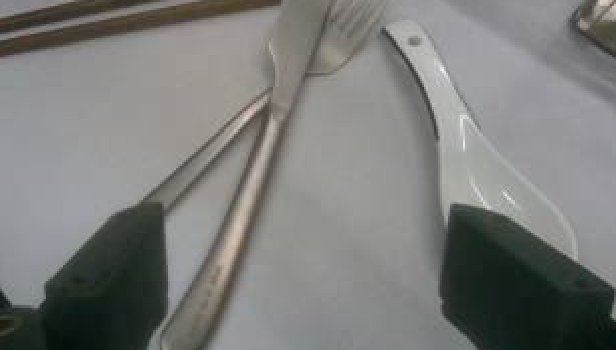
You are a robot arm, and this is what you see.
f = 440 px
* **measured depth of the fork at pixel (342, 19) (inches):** 9
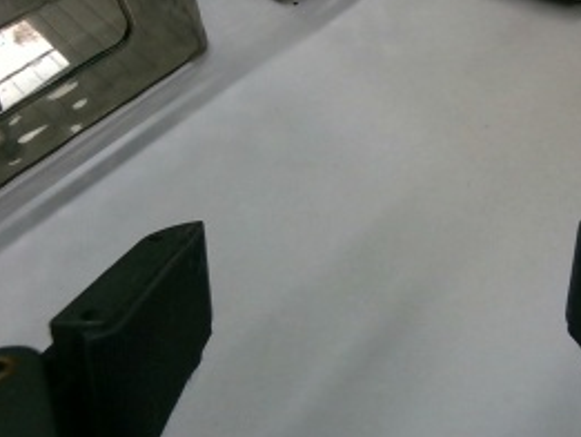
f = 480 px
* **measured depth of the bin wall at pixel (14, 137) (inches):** 8
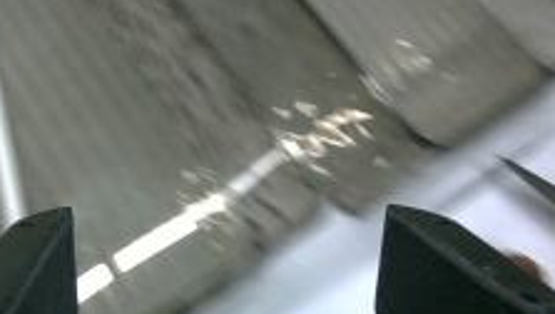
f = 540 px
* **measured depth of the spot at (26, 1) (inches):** 11
